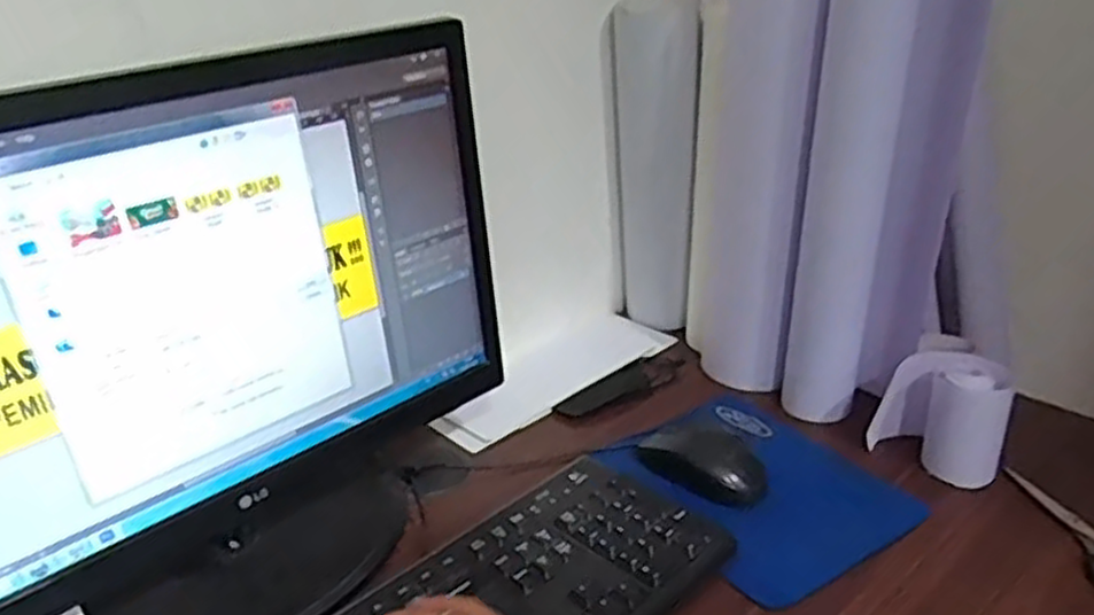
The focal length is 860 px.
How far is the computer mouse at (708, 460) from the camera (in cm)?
68.7
